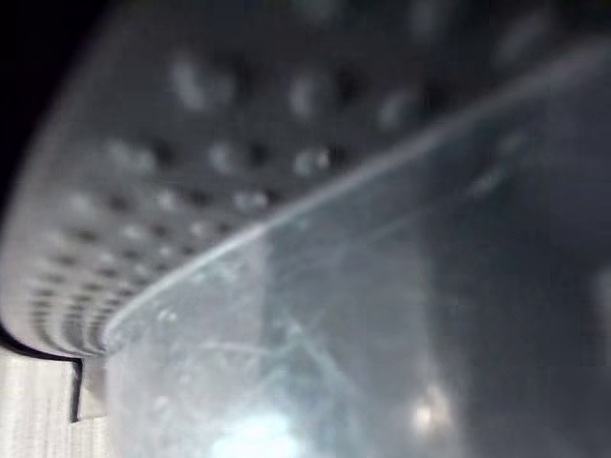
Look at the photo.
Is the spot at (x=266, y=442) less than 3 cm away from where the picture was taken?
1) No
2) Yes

1) No

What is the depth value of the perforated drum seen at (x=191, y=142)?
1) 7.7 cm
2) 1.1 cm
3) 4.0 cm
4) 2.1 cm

3) 4.0 cm

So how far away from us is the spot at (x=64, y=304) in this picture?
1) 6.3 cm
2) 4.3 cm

1) 6.3 cm

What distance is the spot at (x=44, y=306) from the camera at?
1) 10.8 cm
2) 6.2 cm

2) 6.2 cm

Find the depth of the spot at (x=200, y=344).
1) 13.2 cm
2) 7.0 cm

2) 7.0 cm

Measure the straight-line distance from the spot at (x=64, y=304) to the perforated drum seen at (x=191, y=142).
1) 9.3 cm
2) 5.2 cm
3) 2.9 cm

2) 5.2 cm

